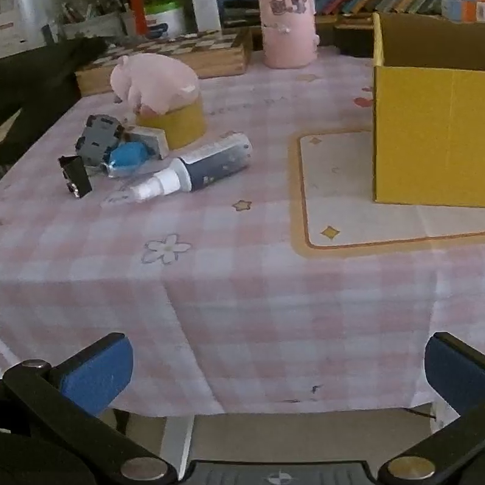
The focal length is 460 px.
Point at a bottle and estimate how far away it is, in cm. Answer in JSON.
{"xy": [200, 165], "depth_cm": 40.2}
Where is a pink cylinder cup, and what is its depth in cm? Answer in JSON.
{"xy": [291, 39], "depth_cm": 65.3}
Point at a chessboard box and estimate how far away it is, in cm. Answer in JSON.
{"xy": [220, 53], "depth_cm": 65.7}
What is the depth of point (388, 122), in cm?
32.3
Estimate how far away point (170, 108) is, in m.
0.46
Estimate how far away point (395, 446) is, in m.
0.91
